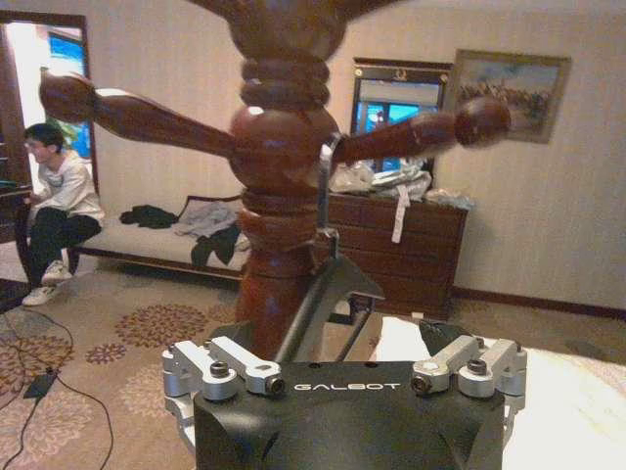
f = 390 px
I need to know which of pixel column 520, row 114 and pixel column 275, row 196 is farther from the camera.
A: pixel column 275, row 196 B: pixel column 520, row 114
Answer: B
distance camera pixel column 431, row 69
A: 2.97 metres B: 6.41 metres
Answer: A
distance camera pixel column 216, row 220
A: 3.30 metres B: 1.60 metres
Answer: A
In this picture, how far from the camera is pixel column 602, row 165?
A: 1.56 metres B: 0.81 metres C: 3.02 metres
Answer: C
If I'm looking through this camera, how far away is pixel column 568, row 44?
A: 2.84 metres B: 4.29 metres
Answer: A
